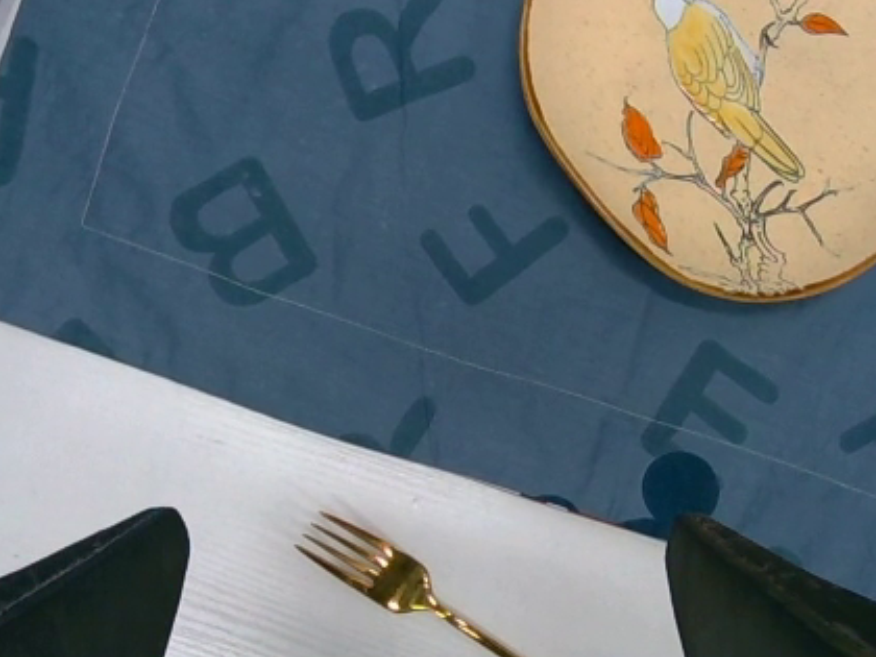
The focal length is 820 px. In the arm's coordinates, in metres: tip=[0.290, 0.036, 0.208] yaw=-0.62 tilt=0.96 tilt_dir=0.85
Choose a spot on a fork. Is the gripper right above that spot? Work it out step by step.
Fork: pixel (487, 641)
Where the gripper would land: (374, 505)
Error right in the picture ≈ 0.048 m
Error up in the picture ≈ -0.058 m
Picture right, in the arm's axes = (cos(yaw), sin(yaw)) = (cos(-0.62), sin(-0.62)) = (0.814, -0.581)
Picture up, in the arm's axes = (-sin(yaw), cos(yaw)) = (0.581, 0.814)
Move = error right × picture right + error up × picture up = 0.048 × (0.814, -0.581) + (-0.058) × (0.581, 0.814) = (0.005, -0.075) m
Target = tip + move = (0.290, 0.036) + (0.005, -0.075) = (0.295, -0.039) m
Distance to move = √(0.005² + (-0.075)²) = 0.075 m
Lined up (within 0.02 m)? 0.075 ≥ 0.02, so no
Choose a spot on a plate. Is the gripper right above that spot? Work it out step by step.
Plate: pixel (747, 96)
Where the gripper would land: (374, 505)
Error right in the picture ≈ 0.160 m
Error up in the picture ≈ 0.179 m
Picture right, in the arm's axes = (cos(yaw), sin(yaw)) = (cos(-0.62), sin(-0.62)) = (0.814, -0.581)
Picture up, in the arm's axes = (-sin(yaw), cos(yaw)) = (0.581, 0.814)
Move = error right × picture right + error up × picture up = 0.160 × (0.814, -0.581) + 0.179 × (0.581, 0.814) = (0.234, 0.053) m
Target = tip + move = (0.290, 0.036) + (0.234, 0.053) = (0.524, 0.089) m
Distance to move = √(0.234² + 0.053²) = 0.240 m
Lined up (within 0.02 m)? 0.240 ≥ 0.02, so no
